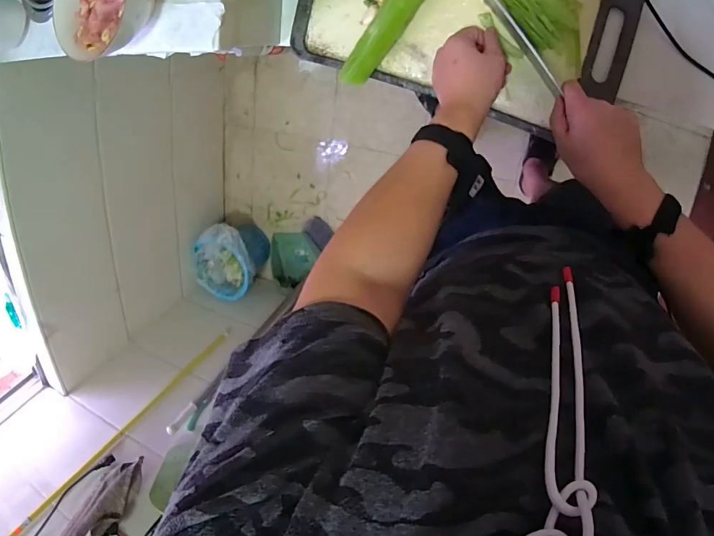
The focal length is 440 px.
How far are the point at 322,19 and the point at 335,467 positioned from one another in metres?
0.527

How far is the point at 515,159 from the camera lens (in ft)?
3.851

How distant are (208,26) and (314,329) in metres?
0.364

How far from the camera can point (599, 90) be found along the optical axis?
17.86 inches

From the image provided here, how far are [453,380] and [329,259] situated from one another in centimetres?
14.4

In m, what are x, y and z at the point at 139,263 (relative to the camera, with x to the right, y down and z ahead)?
(-0.649, -0.003, 1.219)

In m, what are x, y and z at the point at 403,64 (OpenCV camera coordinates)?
(0.060, -0.254, 0.514)

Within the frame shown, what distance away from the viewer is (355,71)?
0.504m

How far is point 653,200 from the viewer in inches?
13.75

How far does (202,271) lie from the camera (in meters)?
1.436

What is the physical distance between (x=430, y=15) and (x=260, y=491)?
52.4 cm

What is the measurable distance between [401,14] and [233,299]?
124.7 centimetres

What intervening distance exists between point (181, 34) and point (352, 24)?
0.217 m

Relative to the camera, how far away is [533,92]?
0.475 meters

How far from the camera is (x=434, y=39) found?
1.608 ft

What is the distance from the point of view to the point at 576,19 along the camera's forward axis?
0.416 metres

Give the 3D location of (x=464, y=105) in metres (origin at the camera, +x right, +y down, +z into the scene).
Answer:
(0.110, -0.161, 0.417)

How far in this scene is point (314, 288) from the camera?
345 millimetres
